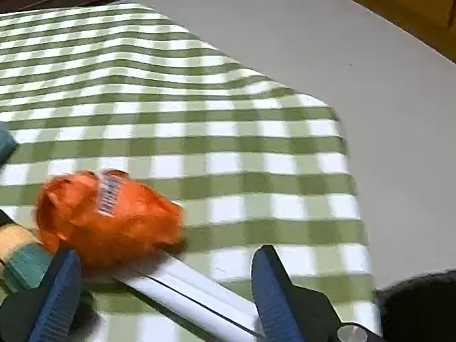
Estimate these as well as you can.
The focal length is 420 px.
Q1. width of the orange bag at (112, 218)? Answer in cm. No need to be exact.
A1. 3 centimetres

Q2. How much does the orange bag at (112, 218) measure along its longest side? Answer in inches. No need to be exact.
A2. 2 inches

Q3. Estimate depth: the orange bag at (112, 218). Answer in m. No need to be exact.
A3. 0.15 metres

